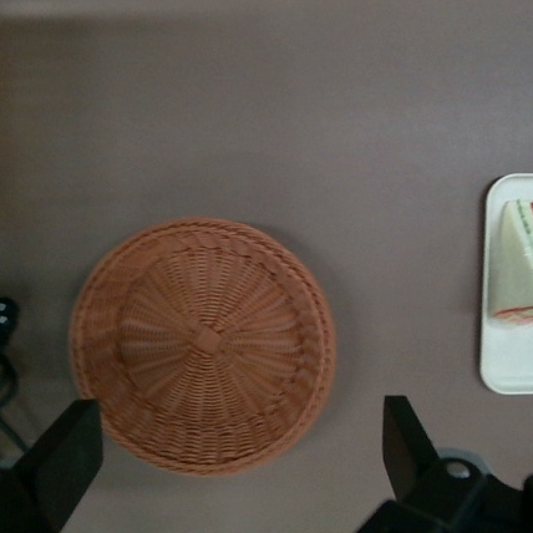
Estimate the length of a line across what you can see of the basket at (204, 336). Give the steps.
Real size ≈ 29.1 cm
Edge pixels: (132, 236), (275, 455)
Size in the image = sqrt((275 - 132)^2 + (455 - 236)^2) = 262 px
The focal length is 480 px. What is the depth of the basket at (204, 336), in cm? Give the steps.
Distance = focal length * real size / size in the image = 480 * 29.1 / 262 = 53.3 cm
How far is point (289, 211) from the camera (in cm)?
56.8
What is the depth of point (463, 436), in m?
0.597
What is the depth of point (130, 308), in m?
0.562
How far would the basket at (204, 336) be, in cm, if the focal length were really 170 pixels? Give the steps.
Distance = focal length * real size / size in the image = 170 * 29.1 / 262 = 18.9 cm
